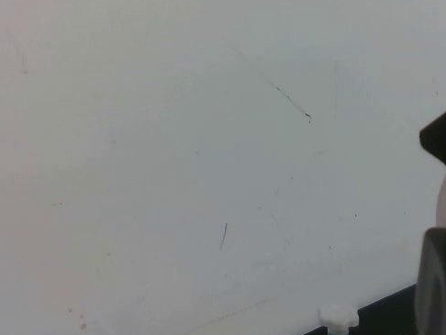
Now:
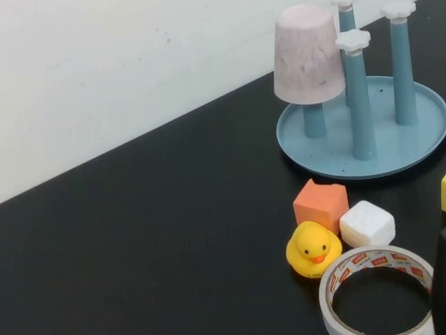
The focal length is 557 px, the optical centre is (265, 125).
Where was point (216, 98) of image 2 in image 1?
out of view
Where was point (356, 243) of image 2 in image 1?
out of view
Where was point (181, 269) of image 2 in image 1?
out of view
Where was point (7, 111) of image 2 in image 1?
out of view
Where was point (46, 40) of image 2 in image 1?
out of view
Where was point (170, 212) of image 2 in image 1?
out of view
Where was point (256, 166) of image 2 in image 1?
out of view
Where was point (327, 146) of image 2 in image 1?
out of view
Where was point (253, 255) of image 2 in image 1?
out of view
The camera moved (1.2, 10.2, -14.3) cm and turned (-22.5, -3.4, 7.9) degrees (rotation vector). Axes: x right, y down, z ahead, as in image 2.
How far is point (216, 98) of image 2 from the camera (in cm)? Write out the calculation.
In image 1: out of view, so can't triangulate
Depth ≈ 75.1 cm
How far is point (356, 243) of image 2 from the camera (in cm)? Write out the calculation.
In image 1: out of view, so can't triangulate
Depth ≈ 47.7 cm
